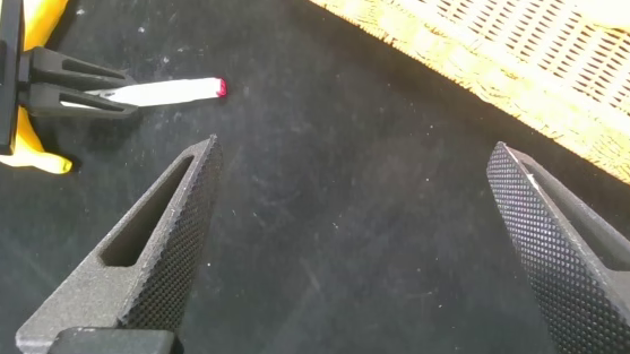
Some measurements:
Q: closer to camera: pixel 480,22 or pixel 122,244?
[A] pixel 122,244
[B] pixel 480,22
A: [A] pixel 122,244
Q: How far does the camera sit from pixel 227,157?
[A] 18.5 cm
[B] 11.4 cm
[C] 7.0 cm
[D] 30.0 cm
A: [D] 30.0 cm
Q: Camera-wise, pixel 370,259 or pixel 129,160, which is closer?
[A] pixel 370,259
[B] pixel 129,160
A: [A] pixel 370,259
